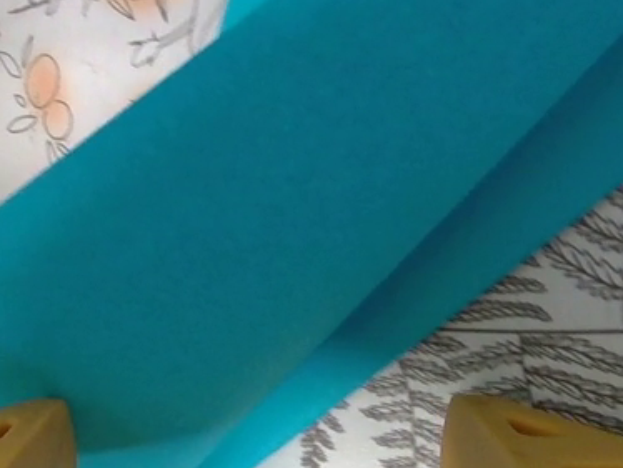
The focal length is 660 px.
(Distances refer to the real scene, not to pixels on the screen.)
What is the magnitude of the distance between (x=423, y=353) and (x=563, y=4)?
5.4cm

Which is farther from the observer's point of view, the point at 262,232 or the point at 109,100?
the point at 109,100

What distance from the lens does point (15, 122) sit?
0.484 feet

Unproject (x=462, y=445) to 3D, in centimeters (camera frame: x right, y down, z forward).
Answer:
(2.0, 2.8, 9.1)

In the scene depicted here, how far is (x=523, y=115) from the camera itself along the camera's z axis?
75mm

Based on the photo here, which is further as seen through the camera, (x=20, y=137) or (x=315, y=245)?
(x=20, y=137)

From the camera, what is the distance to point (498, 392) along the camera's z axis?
0.10 meters

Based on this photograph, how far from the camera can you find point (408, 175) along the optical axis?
7.7cm

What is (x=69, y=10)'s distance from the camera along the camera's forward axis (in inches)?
5.22

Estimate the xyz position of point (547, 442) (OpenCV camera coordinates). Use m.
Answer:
(0.027, 0.024, 0.080)

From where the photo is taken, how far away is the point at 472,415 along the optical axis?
87 mm

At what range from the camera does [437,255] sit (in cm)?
9.2

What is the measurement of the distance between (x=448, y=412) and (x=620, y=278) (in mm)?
29

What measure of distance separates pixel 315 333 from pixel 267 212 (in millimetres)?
23

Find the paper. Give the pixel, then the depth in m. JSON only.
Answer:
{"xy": [353, 162], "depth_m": 0.075}

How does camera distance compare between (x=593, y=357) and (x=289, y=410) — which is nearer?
(x=593, y=357)

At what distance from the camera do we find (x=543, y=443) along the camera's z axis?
0.262ft
